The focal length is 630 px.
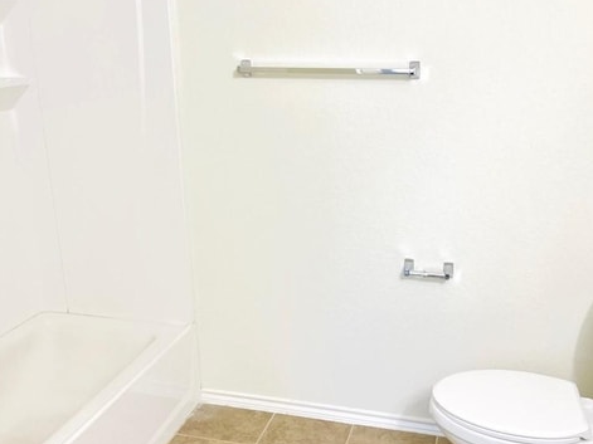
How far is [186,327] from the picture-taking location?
2312 mm

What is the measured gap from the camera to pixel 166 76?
2.07 meters

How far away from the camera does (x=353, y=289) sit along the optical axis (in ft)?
6.99

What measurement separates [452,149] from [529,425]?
0.81 m

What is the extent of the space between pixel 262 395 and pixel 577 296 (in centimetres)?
117

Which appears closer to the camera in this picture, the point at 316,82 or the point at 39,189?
the point at 316,82

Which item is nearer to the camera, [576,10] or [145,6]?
[576,10]

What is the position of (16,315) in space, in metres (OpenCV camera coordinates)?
(-1.00, 0.33, 2.33)

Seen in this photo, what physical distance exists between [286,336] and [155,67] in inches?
40.3

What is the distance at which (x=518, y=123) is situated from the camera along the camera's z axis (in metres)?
1.82

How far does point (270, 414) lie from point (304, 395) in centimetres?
15

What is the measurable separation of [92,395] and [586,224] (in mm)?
1724

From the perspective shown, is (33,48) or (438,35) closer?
(438,35)

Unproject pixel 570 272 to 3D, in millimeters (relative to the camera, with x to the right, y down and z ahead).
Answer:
(842, 155, 1888)

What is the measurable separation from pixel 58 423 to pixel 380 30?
1663 mm

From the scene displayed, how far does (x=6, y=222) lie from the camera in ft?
7.39

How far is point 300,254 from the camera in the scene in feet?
7.06

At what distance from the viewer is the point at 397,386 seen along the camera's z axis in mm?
2181

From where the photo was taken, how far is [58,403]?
228 cm

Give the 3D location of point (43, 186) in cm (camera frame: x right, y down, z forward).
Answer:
(-91, -13, 232)

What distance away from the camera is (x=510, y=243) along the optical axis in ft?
6.31
